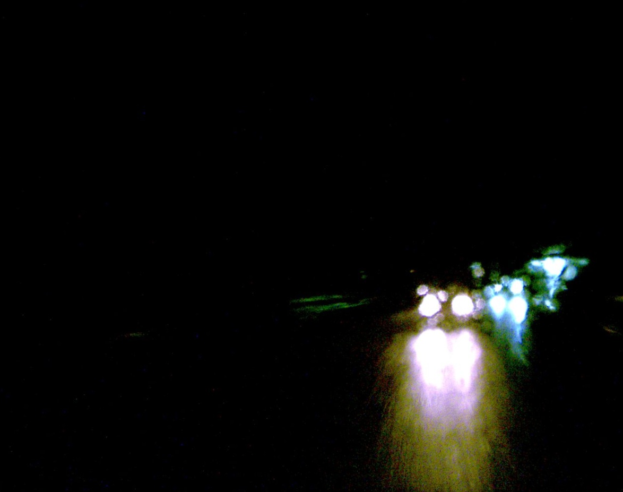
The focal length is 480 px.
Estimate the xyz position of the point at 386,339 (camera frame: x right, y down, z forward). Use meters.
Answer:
(2.10, 2.67, 13.51)

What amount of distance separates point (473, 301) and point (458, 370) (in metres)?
9.85

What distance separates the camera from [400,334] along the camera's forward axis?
1481 centimetres

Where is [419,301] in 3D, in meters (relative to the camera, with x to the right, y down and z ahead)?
(7.48, 3.84, 32.92)

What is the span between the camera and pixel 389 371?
881cm

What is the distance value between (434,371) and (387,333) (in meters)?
6.67

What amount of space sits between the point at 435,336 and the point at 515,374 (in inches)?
232

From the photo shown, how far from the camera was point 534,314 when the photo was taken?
1904cm

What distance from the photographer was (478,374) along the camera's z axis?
7.92 meters

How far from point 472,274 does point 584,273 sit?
17581 millimetres

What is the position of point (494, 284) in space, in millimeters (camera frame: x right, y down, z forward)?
(23265, 4742, 59086)

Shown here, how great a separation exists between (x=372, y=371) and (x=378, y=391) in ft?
5.53

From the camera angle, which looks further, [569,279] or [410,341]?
[569,279]

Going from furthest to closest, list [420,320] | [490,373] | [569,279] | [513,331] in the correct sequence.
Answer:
[569,279] > [420,320] > [513,331] > [490,373]

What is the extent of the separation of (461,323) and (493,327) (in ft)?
6.15

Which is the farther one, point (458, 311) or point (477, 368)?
point (458, 311)

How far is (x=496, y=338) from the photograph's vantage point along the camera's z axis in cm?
1240

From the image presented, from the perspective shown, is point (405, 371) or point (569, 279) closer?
point (405, 371)

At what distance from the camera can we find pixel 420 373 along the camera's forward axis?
327 inches

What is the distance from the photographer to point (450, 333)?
46.6 ft

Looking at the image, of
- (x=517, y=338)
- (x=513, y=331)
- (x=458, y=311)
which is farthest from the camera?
(x=458, y=311)

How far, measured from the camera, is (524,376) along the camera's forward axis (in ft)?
24.9

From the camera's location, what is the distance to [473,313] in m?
17.3
